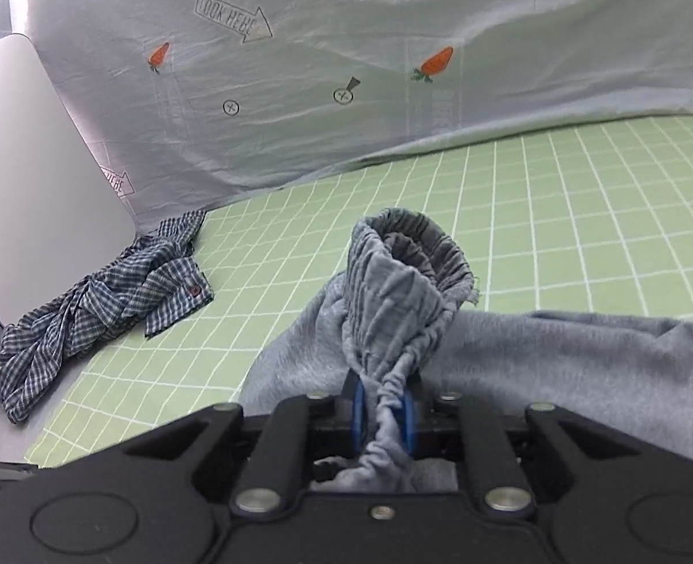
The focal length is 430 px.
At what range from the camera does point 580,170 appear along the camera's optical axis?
397mm

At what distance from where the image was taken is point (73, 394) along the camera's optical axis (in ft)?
1.40

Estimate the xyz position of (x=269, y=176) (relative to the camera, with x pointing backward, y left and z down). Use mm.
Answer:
(-693, 130, -175)

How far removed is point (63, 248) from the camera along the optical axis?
0.70 m

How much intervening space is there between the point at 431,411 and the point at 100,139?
3.087ft

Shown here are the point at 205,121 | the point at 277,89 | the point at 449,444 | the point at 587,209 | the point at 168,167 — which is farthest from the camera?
the point at 168,167

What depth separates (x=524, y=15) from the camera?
0.43 meters

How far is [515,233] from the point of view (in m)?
0.35

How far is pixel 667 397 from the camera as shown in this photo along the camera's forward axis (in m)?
0.17

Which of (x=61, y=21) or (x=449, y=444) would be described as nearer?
(x=449, y=444)

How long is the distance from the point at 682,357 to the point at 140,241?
2.196ft

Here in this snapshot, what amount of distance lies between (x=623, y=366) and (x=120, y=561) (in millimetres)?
240

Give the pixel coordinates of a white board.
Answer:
(11, 172)

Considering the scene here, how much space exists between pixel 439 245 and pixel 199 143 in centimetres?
66.0

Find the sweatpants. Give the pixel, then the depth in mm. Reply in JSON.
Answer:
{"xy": [636, 378], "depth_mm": 189}

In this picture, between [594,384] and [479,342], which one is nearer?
[594,384]

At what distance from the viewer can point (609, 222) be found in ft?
1.03

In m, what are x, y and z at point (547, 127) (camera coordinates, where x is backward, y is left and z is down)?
(-0.508, -0.270, -0.212)

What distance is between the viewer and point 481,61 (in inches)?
19.45

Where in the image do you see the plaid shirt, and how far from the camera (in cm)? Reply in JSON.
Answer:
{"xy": [103, 310], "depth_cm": 46.7}
